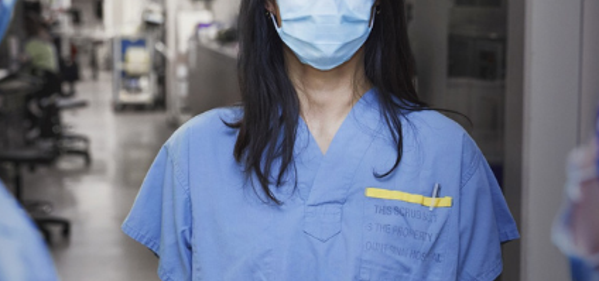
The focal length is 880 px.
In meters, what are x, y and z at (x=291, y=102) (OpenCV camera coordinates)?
(-0.01, -0.07, 1.54)

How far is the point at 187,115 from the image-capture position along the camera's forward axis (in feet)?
36.8

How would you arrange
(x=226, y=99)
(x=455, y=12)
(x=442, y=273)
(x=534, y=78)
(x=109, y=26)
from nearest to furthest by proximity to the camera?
(x=442, y=273) → (x=534, y=78) → (x=455, y=12) → (x=226, y=99) → (x=109, y=26)

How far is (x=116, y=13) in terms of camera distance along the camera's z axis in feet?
75.0

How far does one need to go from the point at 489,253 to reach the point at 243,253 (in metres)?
0.41

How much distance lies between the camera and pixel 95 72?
19217 millimetres

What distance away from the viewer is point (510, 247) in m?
2.29

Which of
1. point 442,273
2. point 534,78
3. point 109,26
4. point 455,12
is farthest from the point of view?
point 109,26

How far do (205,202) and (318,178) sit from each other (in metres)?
0.19

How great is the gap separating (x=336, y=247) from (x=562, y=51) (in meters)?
0.84

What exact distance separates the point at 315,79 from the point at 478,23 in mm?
902

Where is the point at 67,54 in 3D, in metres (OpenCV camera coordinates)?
(-4.93, -1.83, 18.43)

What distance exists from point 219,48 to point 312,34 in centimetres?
680

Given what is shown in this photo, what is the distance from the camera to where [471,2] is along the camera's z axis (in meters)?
2.38

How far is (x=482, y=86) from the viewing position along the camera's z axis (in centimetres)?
237

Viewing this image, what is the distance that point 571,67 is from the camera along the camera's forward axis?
6.54ft

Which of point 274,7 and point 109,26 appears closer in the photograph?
point 274,7

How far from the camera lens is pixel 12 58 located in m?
9.04

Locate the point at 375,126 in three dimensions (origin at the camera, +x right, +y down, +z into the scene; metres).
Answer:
(0.13, -0.02, 1.52)

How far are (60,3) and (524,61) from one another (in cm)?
2233

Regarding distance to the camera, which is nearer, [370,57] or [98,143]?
[370,57]

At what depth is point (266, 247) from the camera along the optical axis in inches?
56.1
